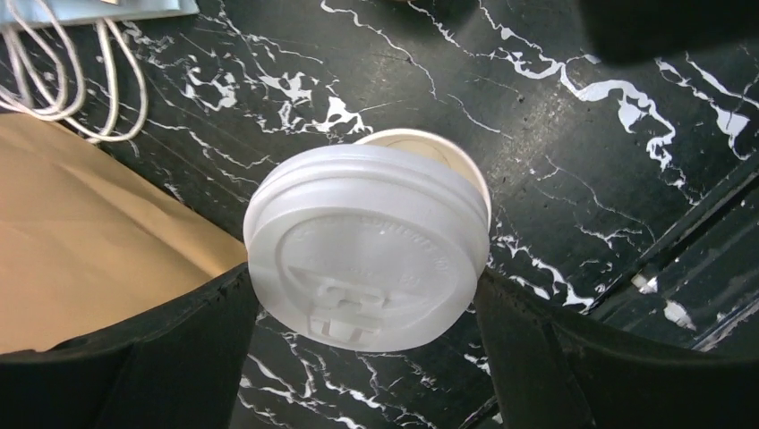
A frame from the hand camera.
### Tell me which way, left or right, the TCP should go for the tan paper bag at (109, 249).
left

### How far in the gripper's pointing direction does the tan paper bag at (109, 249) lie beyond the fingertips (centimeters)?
4.8 cm

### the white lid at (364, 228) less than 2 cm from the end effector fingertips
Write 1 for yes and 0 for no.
0

